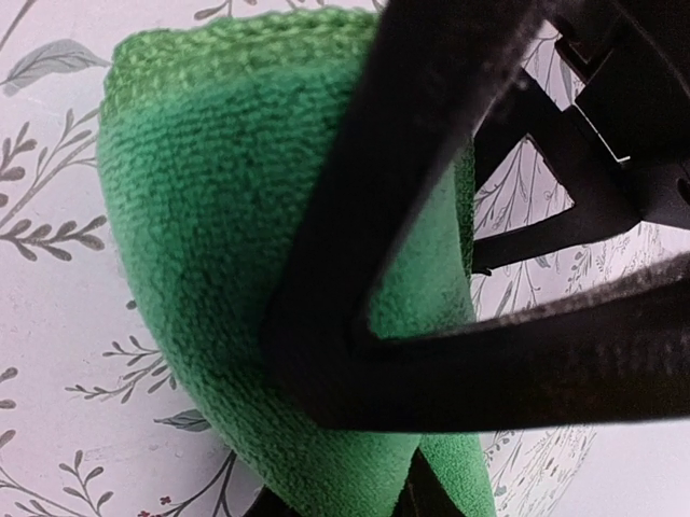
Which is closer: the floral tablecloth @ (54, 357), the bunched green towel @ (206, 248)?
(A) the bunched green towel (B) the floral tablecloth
(A) the bunched green towel
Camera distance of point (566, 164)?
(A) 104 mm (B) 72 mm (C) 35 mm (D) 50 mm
(A) 104 mm
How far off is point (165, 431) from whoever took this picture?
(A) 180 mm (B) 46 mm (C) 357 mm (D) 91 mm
(D) 91 mm
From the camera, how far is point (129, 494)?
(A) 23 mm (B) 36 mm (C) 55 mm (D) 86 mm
(D) 86 mm
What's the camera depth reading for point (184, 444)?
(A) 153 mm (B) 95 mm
(B) 95 mm
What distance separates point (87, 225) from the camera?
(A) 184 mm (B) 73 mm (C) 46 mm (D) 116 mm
(B) 73 mm
